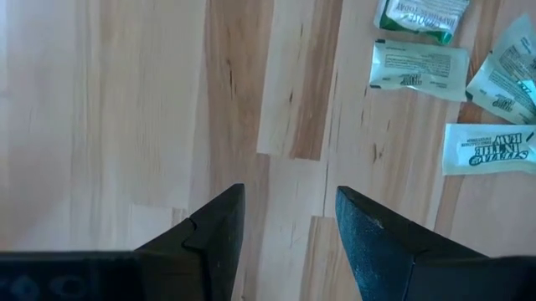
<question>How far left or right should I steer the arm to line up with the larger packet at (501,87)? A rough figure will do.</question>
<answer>14 centimeters right.</answer>
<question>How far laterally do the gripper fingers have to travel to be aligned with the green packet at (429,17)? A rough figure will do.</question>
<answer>9 centimeters right.</answer>
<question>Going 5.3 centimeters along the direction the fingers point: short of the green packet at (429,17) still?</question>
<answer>Yes.</answer>
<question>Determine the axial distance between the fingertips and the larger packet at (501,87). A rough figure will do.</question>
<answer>Approx. 8 centimeters.</answer>
